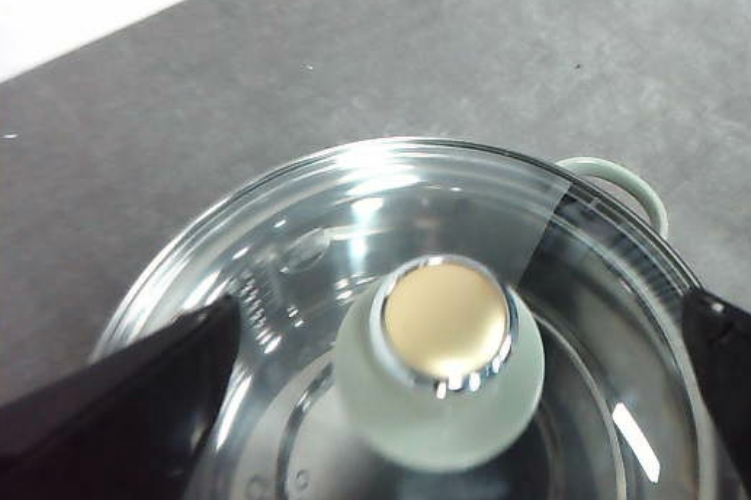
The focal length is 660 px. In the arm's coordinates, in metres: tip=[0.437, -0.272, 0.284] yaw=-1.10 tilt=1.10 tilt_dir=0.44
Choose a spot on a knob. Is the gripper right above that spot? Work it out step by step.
Knob: at (442, 356)
Going straight down, the gripper lands at: (446, 472)
Error right in the image ≈ -0.002 m
Error up in the image ≈ 0.025 m
Image right, in the arm's axes = (cos(yaw), sin(yaw)) = (cos(-1.10), sin(-1.10)) = (0.454, -0.891)
Image up, in the arm's axes = (-sin(yaw), cos(yaw)) = (0.891, 0.454)
Move = error right * image right + error up * image up = -0.002 * (0.454, -0.891) + 0.025 * (0.891, 0.454) = (0.021, 0.013) m
Target = tip + move = (0.437, -0.272) + (0.021, 0.013) = (0.458, -0.259) m
Length of the move = sqrt(0.021^2 + 0.013^2) = 0.025 m
Lined up (within 0.02 m)? 0.025 >= 0.02, so no
